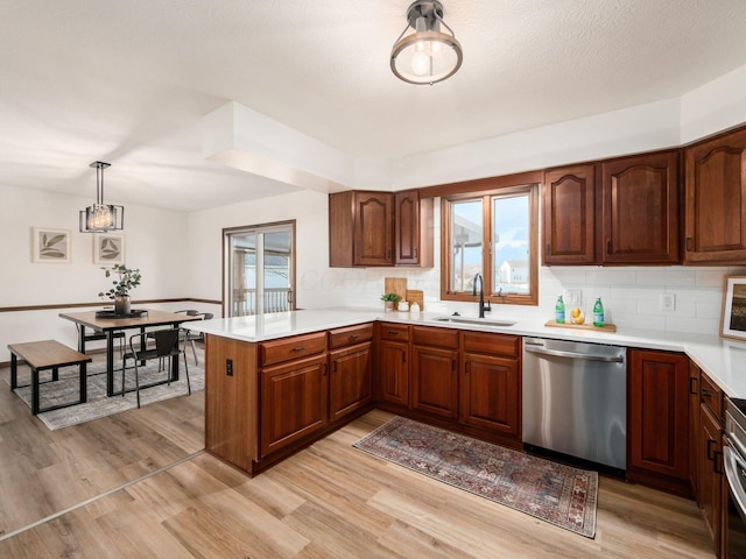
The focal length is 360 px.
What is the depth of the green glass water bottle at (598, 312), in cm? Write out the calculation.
Opposite edges: (598, 297), (598, 327)
True size ≈ 23.2 cm
Apparent size = 327 − 297 = 30 px
Depth = focal length × true size / apparent size = 360 × 23.2 / 30 = 278.4 cm
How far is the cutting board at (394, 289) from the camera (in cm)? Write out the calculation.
Opposite edges: (384, 288), (407, 288)
True size ≈ 25.8 cm
Apparent size = 407 − 384 = 23 px
Depth = focal length × true size / apparent size = 360 × 25.8 / 23 = 403.8 cm
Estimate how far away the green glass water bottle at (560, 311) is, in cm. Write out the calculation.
Opposite edges: (559, 295), (559, 323)
True size ≈ 23.1 cm
Apparent size = 323 − 295 = 28 px
Depth = focal length × true size / apparent size = 360 × 23.1 / 28 = 297.0 cm
